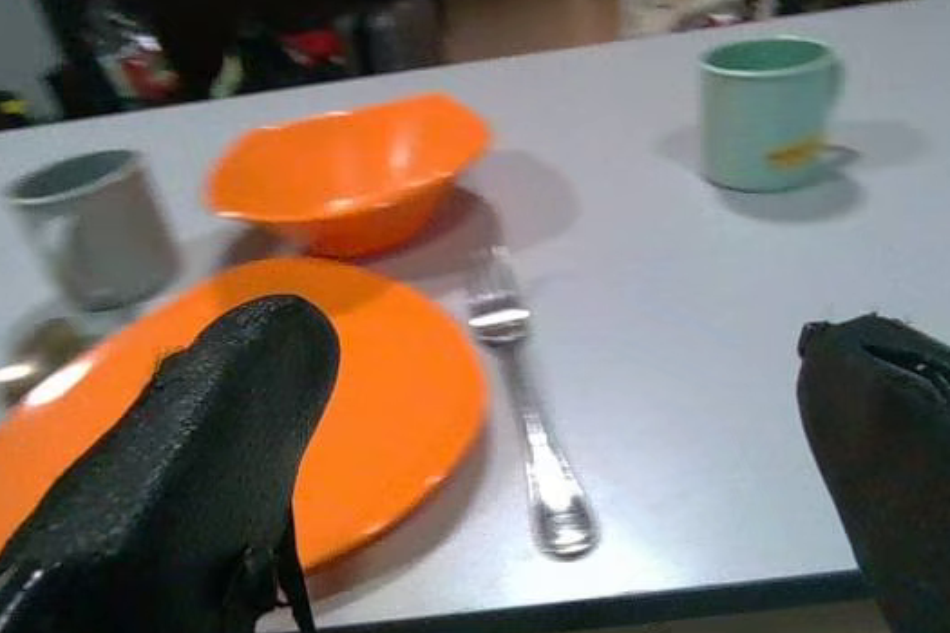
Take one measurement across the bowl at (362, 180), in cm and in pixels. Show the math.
Actual size ≈ 15.2 cm
Edges: (214, 211), (476, 158)
Size in the image = √((476 - 214)² + (211 - 158)²) = 267 px
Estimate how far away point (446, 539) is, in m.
0.273
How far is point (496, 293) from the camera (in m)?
0.408
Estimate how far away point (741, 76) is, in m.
0.430
